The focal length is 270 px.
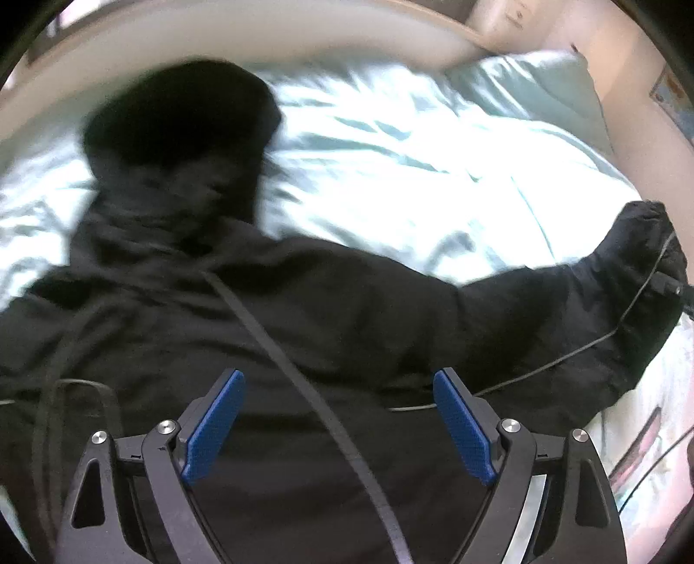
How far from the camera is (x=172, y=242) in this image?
0.722 feet

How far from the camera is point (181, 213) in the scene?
225mm

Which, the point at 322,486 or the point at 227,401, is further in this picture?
the point at 322,486

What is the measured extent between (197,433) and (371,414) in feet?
0.55

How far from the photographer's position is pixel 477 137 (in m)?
0.37

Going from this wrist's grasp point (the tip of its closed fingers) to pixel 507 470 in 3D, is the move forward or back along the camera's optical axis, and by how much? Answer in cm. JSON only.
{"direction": "back", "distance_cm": 7.9}

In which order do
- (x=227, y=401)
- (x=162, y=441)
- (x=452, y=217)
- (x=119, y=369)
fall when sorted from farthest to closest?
(x=452, y=217)
(x=119, y=369)
(x=227, y=401)
(x=162, y=441)

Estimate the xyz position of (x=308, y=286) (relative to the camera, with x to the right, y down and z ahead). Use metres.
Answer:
(-0.031, -0.006, 0.240)

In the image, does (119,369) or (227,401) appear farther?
(119,369)

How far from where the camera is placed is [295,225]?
0.26 metres

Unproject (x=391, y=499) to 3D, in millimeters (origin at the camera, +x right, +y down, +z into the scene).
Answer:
(39, 165, 170)

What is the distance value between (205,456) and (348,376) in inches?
6.23

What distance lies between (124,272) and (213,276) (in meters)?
0.10

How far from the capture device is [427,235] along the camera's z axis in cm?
29.0

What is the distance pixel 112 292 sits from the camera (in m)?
0.19

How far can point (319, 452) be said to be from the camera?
187 millimetres

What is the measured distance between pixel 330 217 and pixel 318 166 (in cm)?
7.8

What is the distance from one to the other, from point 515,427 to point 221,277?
23.5cm

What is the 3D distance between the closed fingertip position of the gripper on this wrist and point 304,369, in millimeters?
93

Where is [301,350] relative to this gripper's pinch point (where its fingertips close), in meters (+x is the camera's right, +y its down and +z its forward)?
(-0.034, 0.012, 0.090)

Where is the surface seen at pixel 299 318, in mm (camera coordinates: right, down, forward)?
(-37, 21, 231)

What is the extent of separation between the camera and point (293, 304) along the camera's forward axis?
0.767 ft

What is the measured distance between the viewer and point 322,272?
24.1 cm

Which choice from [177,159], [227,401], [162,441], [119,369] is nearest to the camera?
[162,441]

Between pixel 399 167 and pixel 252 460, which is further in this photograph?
pixel 399 167

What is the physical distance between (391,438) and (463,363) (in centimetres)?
9.0

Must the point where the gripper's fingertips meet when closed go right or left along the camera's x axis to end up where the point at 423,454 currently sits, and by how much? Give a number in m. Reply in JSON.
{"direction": "right", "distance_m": 0.068}
